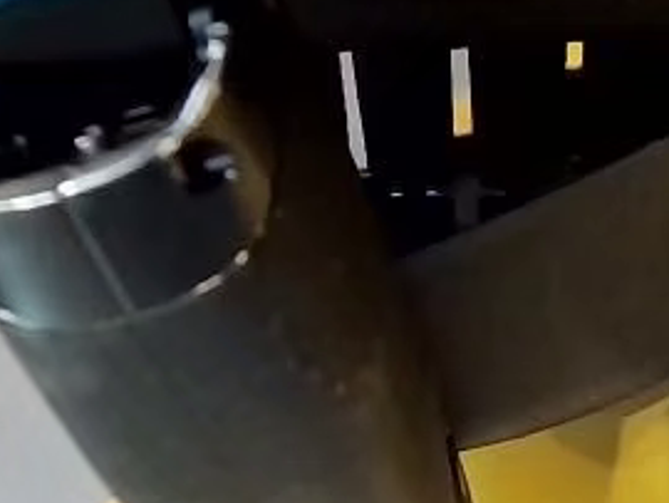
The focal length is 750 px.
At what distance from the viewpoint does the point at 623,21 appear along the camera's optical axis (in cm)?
7.5

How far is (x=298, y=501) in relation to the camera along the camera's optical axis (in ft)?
0.22

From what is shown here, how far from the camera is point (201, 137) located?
56mm

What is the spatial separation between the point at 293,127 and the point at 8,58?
0.070 feet

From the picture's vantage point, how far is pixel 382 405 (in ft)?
0.23

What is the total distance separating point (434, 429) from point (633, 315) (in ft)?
0.09

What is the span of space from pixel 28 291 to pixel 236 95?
0.02 metres

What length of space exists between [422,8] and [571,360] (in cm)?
4.1

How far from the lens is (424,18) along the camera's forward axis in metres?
0.07

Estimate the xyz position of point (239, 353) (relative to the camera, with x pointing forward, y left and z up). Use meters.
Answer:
(0.061, 0.007, -0.008)

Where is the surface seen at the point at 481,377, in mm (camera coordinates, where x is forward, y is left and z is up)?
(81, -16, -14)

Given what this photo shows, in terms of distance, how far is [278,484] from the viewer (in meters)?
0.07

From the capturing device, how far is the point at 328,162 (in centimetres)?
6.6

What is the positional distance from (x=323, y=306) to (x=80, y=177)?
0.067ft

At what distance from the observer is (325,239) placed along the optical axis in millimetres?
64

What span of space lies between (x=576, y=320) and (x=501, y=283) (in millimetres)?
10

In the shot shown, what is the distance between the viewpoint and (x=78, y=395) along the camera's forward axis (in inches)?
2.55

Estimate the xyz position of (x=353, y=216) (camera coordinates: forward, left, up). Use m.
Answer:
(0.068, -0.002, 0.003)
